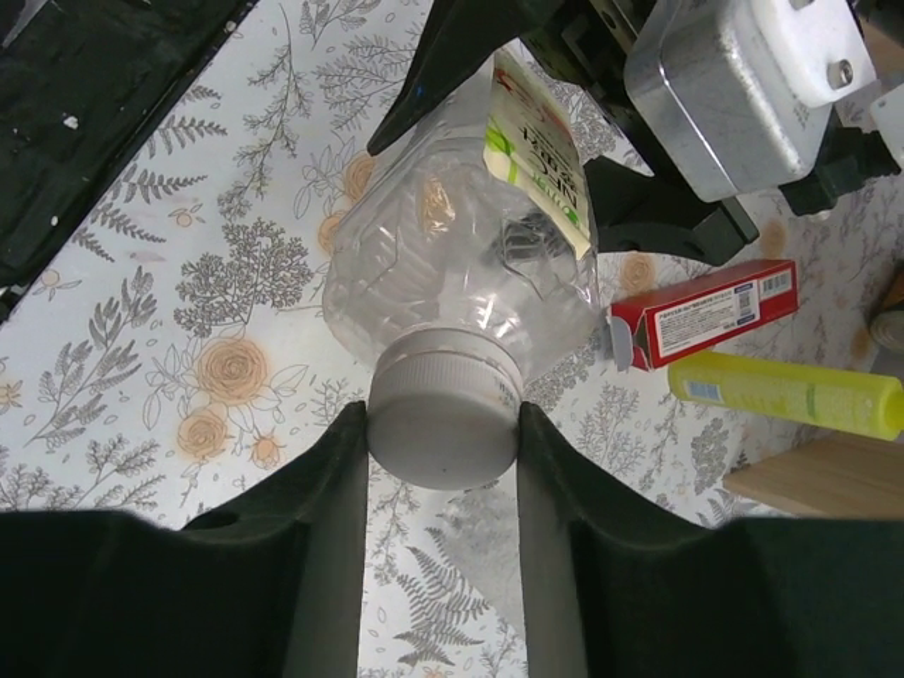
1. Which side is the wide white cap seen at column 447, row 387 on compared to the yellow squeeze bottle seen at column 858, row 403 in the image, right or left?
left
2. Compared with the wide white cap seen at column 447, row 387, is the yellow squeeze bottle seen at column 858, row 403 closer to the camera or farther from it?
farther
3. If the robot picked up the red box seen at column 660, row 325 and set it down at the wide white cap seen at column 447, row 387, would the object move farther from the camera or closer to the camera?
closer
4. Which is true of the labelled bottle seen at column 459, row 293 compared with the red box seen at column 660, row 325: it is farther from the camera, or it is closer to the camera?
closer
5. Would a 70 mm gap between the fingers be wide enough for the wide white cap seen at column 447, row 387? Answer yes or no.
yes
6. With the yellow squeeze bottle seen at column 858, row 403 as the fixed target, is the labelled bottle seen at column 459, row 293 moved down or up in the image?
down
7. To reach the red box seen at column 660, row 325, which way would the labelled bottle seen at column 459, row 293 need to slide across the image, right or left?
right
